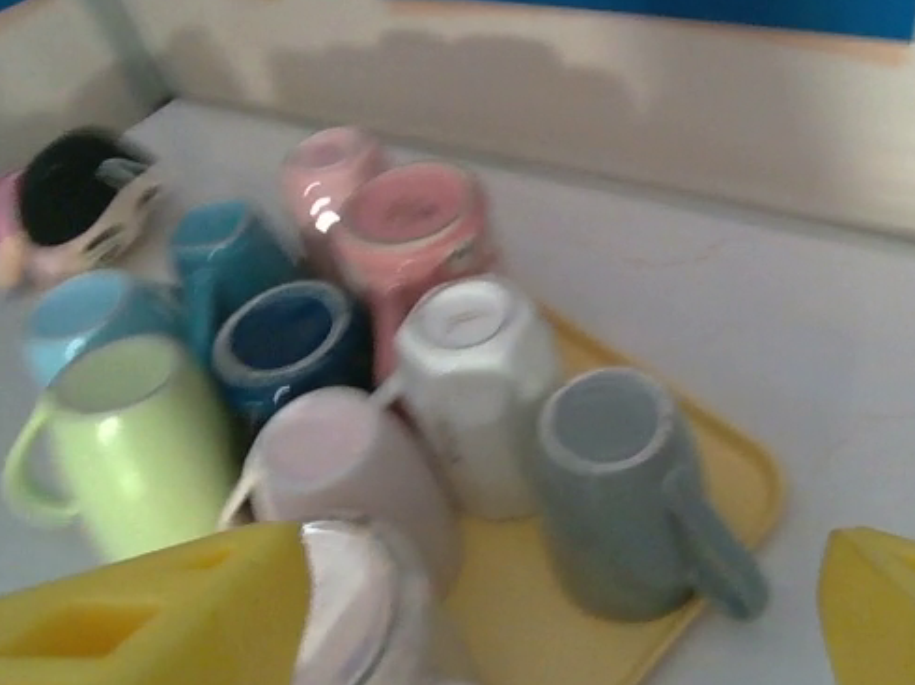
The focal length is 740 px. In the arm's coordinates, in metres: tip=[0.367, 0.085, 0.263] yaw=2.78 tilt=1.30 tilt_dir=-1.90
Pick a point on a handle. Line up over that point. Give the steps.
Handle: at (721, 566)
Where the gripper would land: below the image
Offset right in the image ≈ 0.040 m
Offset up in the image ≈ 0.096 m
Image right, in the arm's axes = (cos(yaw), sin(yaw)) = (cos(2.78), sin(2.78)) = (-0.935, 0.354)
Image up, in the arm's axes = (-sin(yaw), cos(yaw)) = (-0.354, -0.935)
Move = offset right × image right + offset up × image up = 0.040 × (-0.935, 0.354) + 0.096 × (-0.354, -0.935) = (-0.071, -0.076) m
Goal = tip + move = (0.367, 0.085) + (-0.071, -0.076) = (0.296, 0.009) m
Distance to move = √((-0.071)² + (-0.076)²) = 0.104 m
Lined up before moving (within 0.02 m)? 0.104 ≥ 0.02, so no
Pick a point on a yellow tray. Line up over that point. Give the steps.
Yellow tray: at (568, 665)
Where the gripper would land: below the image
Offset right in the image ≈ -0.029 m
Offset up in the image ≈ 0.081 m
Image right, in the arm's axes = (cos(yaw), sin(yaw)) = (cos(2.78), sin(2.78)) = (-0.935, 0.354)
Image up, in the arm's axes = (-sin(yaw), cos(yaw)) = (-0.354, -0.935)
Move = offset right × image right + offset up × image up = -0.029 × (-0.935, 0.354) + 0.081 × (-0.354, -0.935) = (-0.002, -0.086) m
Goal = tip + move = (0.367, 0.085) + (-0.002, -0.086) = (0.365, -0.001) m
Distance to move = √((-0.002)² + (-0.086)²) = 0.086 m
Lined up before moving (within 0.02 m)? 0.086 ≥ 0.02, so no
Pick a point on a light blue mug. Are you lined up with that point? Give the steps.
Light blue mug: at (99, 307)
Where the gripper would land: below the image
Offset right in the image ≈ -0.268 m
Offset up in the image ≈ 0.236 m
Image right, in the arm's axes = (cos(yaw), sin(yaw)) = (cos(2.78), sin(2.78)) = (-0.935, 0.354)
Image up, in the arm's axes = (-sin(yaw), cos(yaw)) = (-0.354, -0.935)
Move = offset right × image right + offset up × image up = -0.268 × (-0.935, 0.354) + 0.236 × (-0.354, -0.935) = (0.167, -0.316) m
Goal = tip + move = (0.367, 0.085) + (0.167, -0.316) = (0.534, -0.231) m
Distance to move = √(0.167² + (-0.316)²) = 0.357 m
Lined up (within 0.02 m)? 0.357 ≥ 0.02, so no
